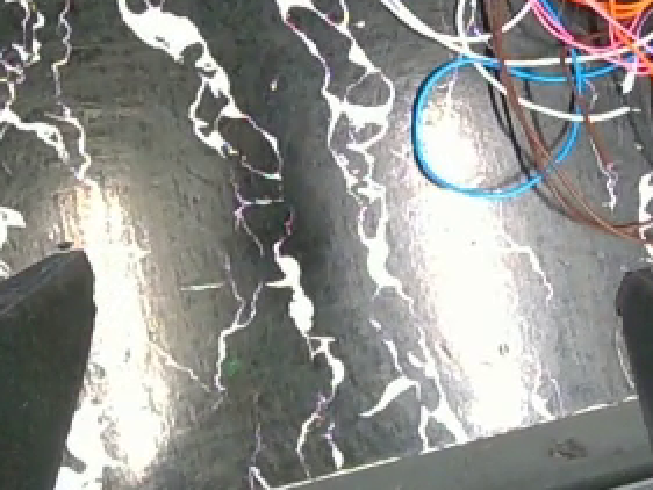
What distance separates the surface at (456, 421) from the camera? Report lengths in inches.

13.7 inches

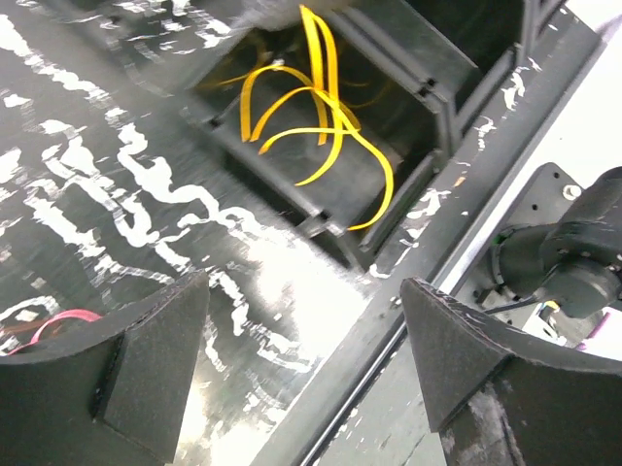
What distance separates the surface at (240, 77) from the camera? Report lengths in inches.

11.3 inches

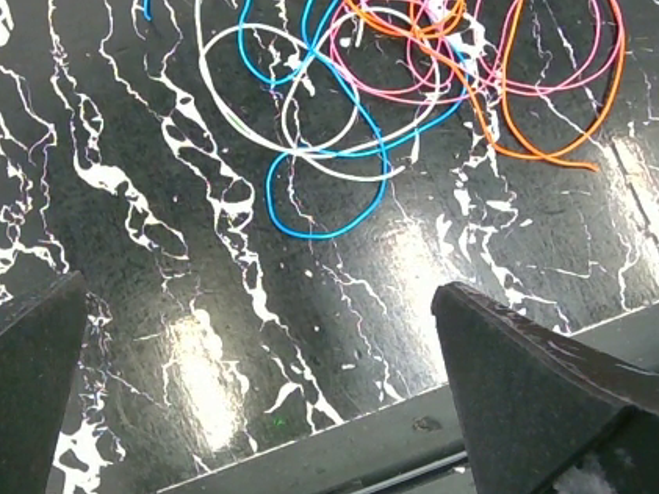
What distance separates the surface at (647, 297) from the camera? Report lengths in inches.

13.4 inches

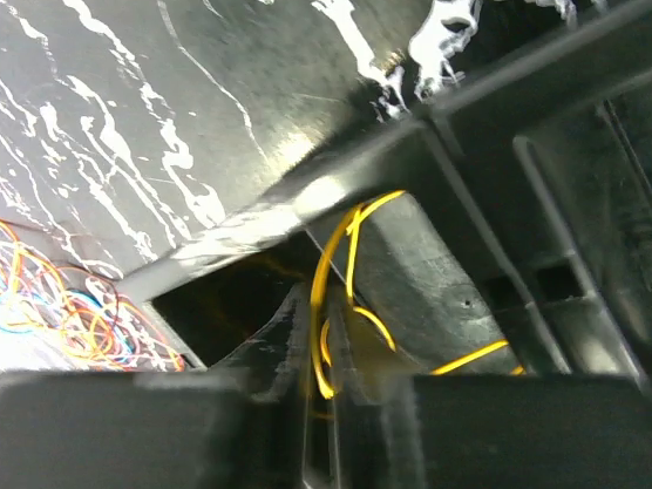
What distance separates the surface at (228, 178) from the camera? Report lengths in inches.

8.3 inches

